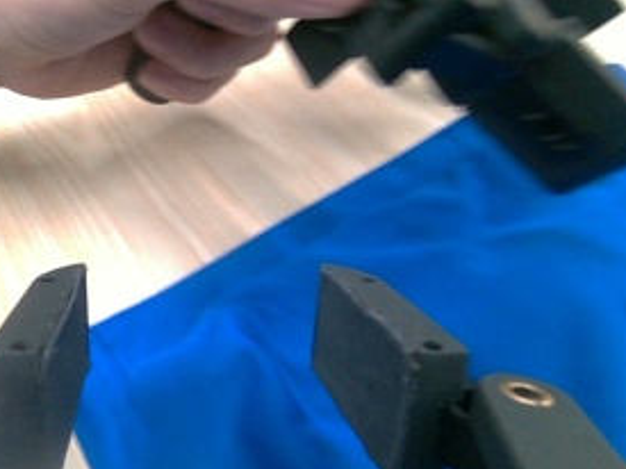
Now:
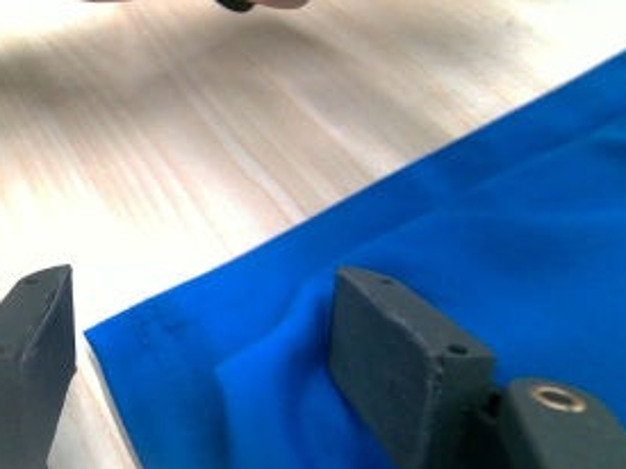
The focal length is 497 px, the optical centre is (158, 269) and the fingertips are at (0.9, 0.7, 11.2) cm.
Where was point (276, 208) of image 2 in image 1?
[193, 251]
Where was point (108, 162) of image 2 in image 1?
[66, 222]
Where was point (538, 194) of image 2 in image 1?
[387, 233]
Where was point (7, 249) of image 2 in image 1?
out of view
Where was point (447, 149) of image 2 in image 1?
[327, 199]
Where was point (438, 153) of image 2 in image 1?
[318, 205]
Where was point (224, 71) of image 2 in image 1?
[163, 151]
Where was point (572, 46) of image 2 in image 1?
[424, 128]
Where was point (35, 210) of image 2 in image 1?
[9, 263]
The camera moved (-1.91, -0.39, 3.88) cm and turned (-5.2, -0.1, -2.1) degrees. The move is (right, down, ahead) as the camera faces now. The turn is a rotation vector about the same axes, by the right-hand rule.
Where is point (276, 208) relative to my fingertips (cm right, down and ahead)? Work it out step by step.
In image 1: (193, 251)
Lens distortion: small
Corrected for the turn = (193, 251) rotated by (5.2, 0.1, 2.1) degrees = (196, 207)
Shift in x = 196 − 276 = -80 px
Pixels from centre = 196 − 158 = 38 px
Depth = (focal length × move right − pixels from centre × move ahead) / shift = (497 × (-1.91) − 38 × 3.88) / (-80) = (-949.27 − 147.44) / (-80) = -1096.71 / (-80) = 13.7 cm
Right of the camera = (x − centre x) × depth / focal length = (276 − 158) × 13.7 / 497 = 3.3 cm
Down from the camera = (y − centre y) × depth / focal length = (208 − 269) × 13.7 / 497 = -1.7 cm
Offset = (right, down, depth) − fingertips = (3.3, -1.7, 13.7) − (0.9, 0.7, 11.2) = (2.4, -2.4, 2.5) cm
Would closing now pinch that exact spot? no
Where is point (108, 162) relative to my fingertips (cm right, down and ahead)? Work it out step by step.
In image 1: (66, 222)
Lens distortion: small
Corrected for the turn = (66, 222) rotated by (5.2, 0.1, 2.1) degrees = (68, 173)
Shift in x = 68 − 108 = -40 px
Pixels from centre = 68 − 158 = -90 px
Depth = (focal length × move right − pixels from centre × move ahead) / shift = (497 × (-1.91) − (-90) × 3.88) / (-40) = (-949.27 − (-349.2)) / (-40) = -600.07 / (-40) = 15.0 cm
Right of the camera = (x − centre x) × depth / focal length = (108 − 158) × 15.0 / 497 = -1.5 cm
Down from the camera = (y − centre y) × depth / focal length = (162 − 269) × 15.0 / 497 = -3.2 cm
Offset = (right, down, depth) − fingertips = (-1.5, -3.2, 15.0) − (0.9, 0.7, 11.2) = (-2.4, -3.9, 3.8) cm
Would closing now pinch that exact spot? no
